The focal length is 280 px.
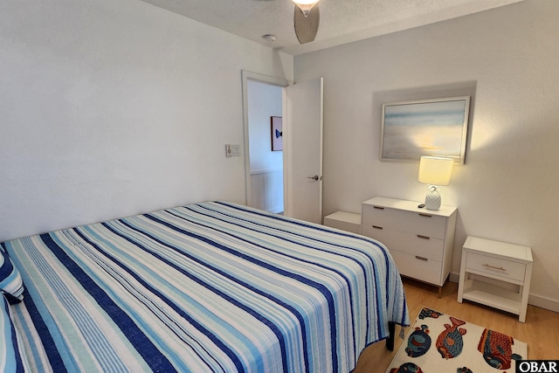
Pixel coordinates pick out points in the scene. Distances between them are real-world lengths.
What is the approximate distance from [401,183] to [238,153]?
66.3 inches

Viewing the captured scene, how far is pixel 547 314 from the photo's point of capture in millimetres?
2115

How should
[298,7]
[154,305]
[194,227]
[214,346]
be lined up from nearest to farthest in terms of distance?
1. [214,346]
2. [154,305]
3. [298,7]
4. [194,227]

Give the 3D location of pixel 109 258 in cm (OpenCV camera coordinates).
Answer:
(-86, 36, 141)

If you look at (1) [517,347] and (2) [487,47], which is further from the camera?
(2) [487,47]

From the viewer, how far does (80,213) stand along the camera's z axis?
1.94m

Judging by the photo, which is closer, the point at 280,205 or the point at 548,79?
the point at 548,79

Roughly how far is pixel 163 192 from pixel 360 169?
2007mm

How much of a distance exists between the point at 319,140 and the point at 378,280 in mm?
1909

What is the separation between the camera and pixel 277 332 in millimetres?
890

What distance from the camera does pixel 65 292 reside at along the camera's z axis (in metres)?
1.11

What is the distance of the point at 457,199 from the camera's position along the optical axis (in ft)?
8.16

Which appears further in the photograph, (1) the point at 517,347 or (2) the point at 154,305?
(1) the point at 517,347

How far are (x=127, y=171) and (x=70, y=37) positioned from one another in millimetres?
936

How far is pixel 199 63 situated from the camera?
2518 millimetres

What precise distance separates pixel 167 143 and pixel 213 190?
643 mm

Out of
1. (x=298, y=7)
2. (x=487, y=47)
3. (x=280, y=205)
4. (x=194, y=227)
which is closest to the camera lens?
(x=298, y=7)

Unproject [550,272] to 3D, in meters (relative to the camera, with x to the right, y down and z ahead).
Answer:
(2.08, 0.66, 2.15)

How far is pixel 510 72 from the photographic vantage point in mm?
2143

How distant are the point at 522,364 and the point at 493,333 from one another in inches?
10.7

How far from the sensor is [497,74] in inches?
86.4

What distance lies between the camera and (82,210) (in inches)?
76.6

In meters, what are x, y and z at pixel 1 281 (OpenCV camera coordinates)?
(-0.99, 0.34, 0.99)
